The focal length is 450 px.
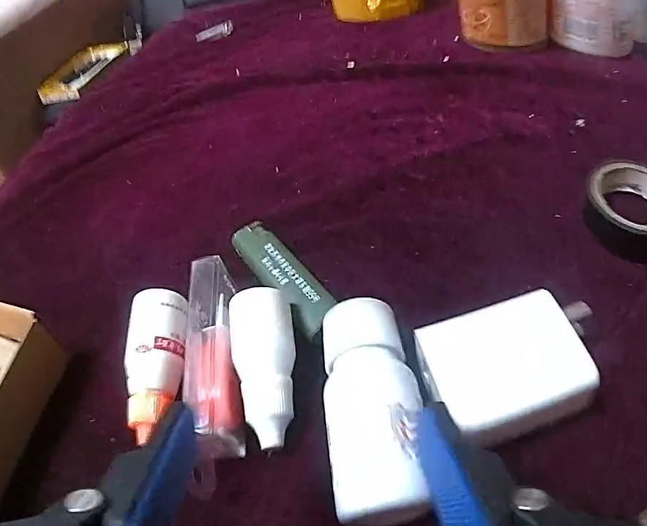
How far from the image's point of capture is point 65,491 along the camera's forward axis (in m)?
0.17

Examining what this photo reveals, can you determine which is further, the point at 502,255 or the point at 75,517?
the point at 502,255

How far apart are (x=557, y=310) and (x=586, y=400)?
3.5 centimetres

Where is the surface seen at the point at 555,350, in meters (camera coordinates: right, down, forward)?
(0.082, 0.030, 0.141)

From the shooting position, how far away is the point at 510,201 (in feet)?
0.74

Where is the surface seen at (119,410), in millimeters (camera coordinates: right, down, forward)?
(-98, 70, 193)

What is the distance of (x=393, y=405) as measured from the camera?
139mm

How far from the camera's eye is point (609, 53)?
30.3cm

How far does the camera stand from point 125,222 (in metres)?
0.29

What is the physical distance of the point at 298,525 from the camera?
5.71 inches

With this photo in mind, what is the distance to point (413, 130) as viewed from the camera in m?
0.28

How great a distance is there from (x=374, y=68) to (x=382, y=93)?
40 millimetres

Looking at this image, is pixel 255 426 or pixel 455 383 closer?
pixel 455 383

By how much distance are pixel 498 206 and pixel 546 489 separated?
14.5 centimetres

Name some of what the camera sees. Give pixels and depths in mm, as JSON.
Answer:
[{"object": "white pill bottle", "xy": [369, 414], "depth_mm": 138}, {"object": "red insert", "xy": [213, 366], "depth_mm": 174}, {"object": "green lighter", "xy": [288, 278], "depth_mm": 209}, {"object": "orange-capped white bottle", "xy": [153, 359], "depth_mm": 180}, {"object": "black tape roll", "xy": [636, 212], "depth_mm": 201}, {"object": "white dropper bottle", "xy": [266, 359], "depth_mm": 172}]

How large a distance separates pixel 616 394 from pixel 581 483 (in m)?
0.04

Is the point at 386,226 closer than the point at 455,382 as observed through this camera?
No

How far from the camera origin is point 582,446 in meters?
0.14
